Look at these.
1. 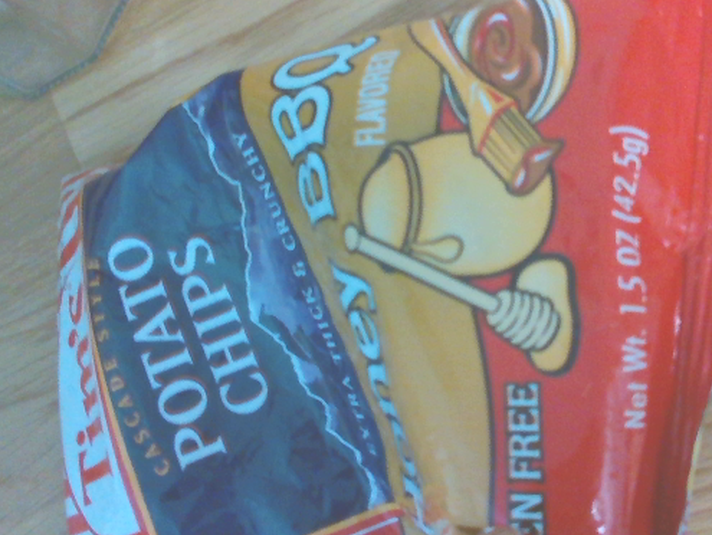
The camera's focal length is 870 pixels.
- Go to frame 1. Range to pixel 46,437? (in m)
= 0.233
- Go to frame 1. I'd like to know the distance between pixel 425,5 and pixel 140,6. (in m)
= 0.085
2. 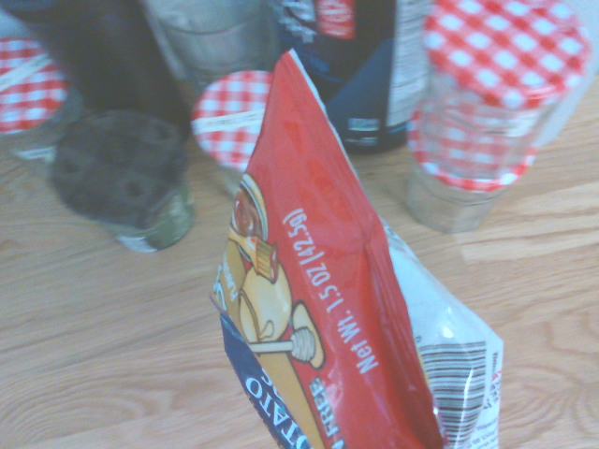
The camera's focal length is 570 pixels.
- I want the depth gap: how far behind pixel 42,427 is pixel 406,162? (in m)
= 0.084
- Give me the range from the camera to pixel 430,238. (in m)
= 0.462
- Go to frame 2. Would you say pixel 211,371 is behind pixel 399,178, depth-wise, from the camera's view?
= No.
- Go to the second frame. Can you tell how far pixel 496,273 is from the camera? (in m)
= 0.447
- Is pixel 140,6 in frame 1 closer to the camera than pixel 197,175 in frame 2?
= Yes.
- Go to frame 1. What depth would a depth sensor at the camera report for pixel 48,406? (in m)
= 0.234
